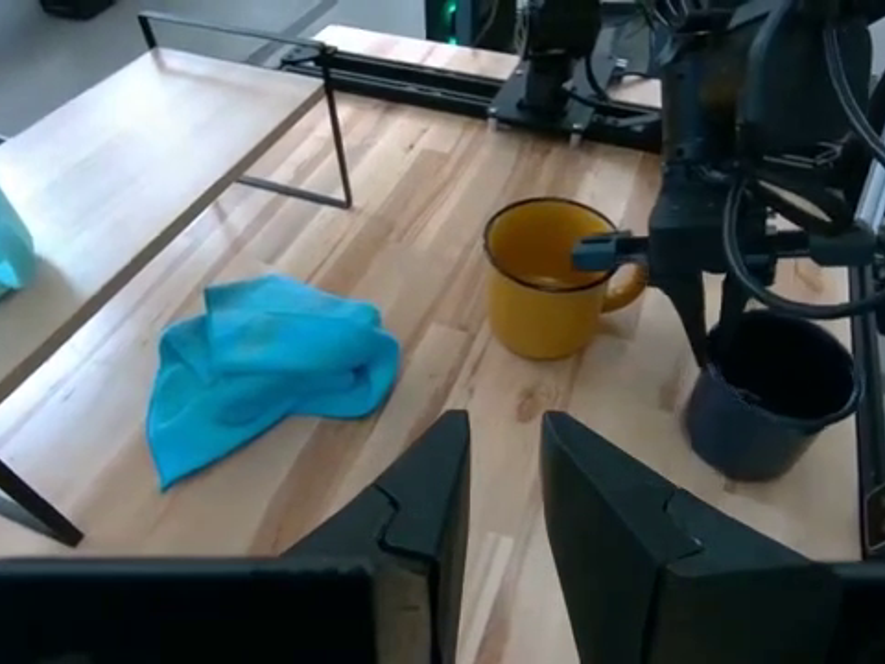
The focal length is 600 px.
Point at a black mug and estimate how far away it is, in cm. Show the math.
Location: (777, 388)
Edges: (694, 449), (826, 332)
Size in pixels = sqrt((826 - 694)^2 + (449 - 332)^2) = 176 px
Physical size ≈ 12.4 cm
Depth = focal length * physical size / size in pixels = 600 * 12.4 / 176 = 42.3 cm
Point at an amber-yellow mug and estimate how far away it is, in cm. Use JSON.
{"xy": [552, 297], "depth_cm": 45.4}
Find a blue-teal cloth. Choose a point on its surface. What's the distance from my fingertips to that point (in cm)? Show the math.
Where the fingertips would meet: pixel (515, 441), depth ≈ 11.0 cm
Blue-teal cloth: pixel (284, 353), depth ≈ 46.8 cm
Ahead = object depth - fingertip depth = 46.8 - 11.0 = 35.8 cm
Right of the fingertips ≈ -14.7 cm
Down from the fingertips ≈ -0.6 cm
Total distance = sqrt(ahead^2 + right^2 + down^2) = sqrt(35.8^2 + (-14.7)^2 + (-0.6)^2) = 38.7 cm
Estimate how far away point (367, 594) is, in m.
0.036
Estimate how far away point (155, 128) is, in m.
0.497
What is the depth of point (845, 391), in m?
0.384
